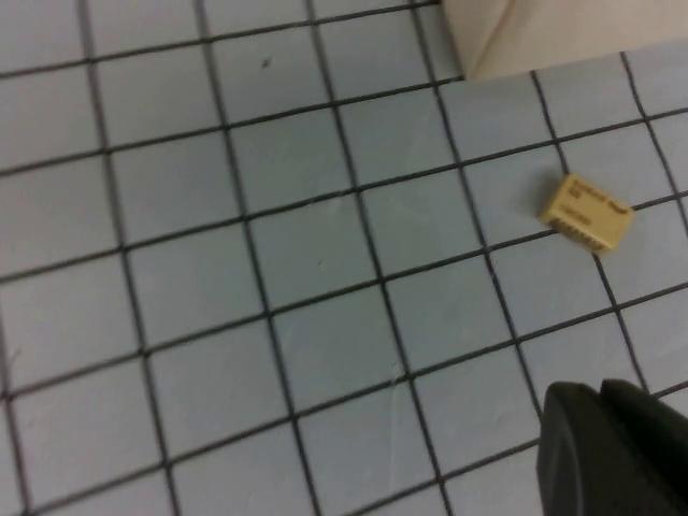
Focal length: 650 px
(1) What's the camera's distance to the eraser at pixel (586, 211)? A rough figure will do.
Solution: 12 inches
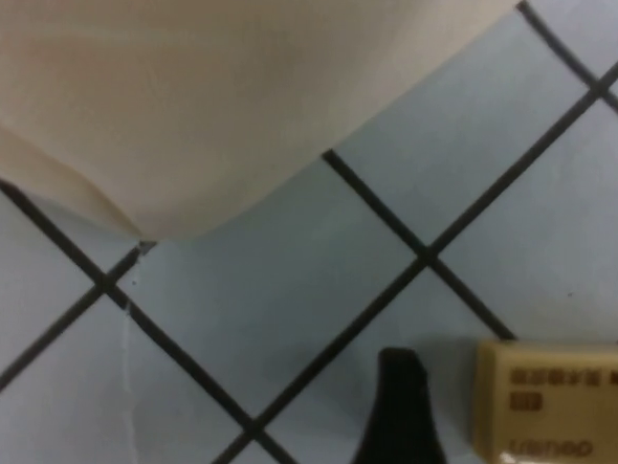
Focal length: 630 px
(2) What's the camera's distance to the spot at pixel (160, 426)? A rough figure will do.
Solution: 6 inches
